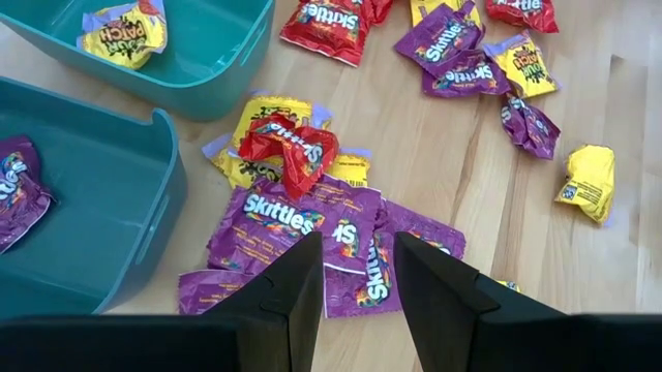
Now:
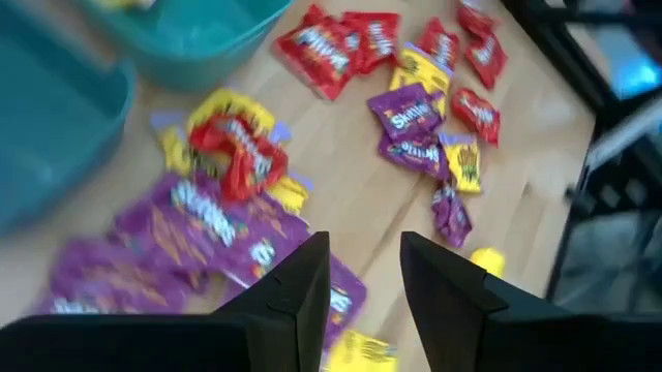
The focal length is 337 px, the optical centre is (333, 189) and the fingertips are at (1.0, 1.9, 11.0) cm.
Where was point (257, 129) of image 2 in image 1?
[296, 121]
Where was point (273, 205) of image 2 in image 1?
[338, 185]
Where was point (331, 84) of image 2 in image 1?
[350, 47]
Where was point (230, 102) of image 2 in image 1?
[263, 107]
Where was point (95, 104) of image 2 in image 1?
[149, 156]
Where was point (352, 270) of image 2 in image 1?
[441, 221]
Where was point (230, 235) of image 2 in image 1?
[309, 227]
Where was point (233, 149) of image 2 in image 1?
[281, 148]
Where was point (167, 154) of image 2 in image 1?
[228, 175]
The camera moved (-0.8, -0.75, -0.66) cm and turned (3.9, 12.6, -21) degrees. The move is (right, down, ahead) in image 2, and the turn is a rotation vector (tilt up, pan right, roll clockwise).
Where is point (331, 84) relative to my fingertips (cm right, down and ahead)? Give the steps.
In image 1: (350, 47)
Lens distortion: small
With the camera's turn undone = (350, 47) rotated by (-3.9, -12.6, 21) degrees = (322, 75)
Disparity in x = 322 - 331 = -9 px, too small to triangulate
Depth ≈ 34.2 cm
Right of the camera = (x - centre x) · depth / focal length = (331 - 333) · 34.2 / 337 = -0.2 cm
Down from the camera = (y - centre y) · depth / focal length = (84 - 189) · 34.2 / 337 = -10.7 cm
From the fingertips = (right, down, depth) - fingertips = (-0.2, -10.7, 34.2) - (1.0, 1.9, 11.0) = (-1.2, -12.6, 23.2) cm
Would the fingertips close on that exact spot? no
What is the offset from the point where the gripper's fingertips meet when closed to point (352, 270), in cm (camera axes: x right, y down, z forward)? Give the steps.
In image 1: (441, 221)
Lens distortion: small
With the camera's turn undone = (441, 221) rotated by (-3.9, -12.6, 21) degrees = (344, 265)
Disparity in x = 344 - 352 = -8 px, too small to triangulate
Depth ≈ 31.7 cm
Right of the camera = (x - centre x) · depth / focal length = (352 - 333) · 31.7 / 337 = 1.8 cm
Down from the camera = (y - centre y) · depth / focal length = (270 - 189) · 31.7 / 337 = 7.6 cm
From the fingertips = (right, down, depth) - fingertips = (1.8, 7.6, 31.7) - (1.0, 1.9, 11.0) = (0.8, 5.7, 20.7) cm
Would the fingertips close on that exact spot? no
